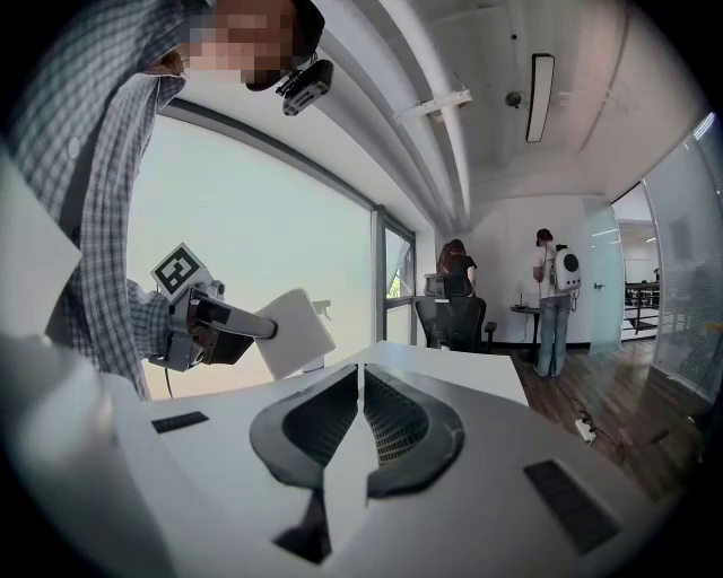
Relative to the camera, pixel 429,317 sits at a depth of 1.24 m.
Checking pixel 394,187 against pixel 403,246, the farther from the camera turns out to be pixel 403,246.
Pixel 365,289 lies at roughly 1.41 m from the camera.
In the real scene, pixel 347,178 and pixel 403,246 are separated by 1.34 m, point to point.
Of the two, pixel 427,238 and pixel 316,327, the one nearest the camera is pixel 316,327.
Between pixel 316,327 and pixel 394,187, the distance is 1.27 m.
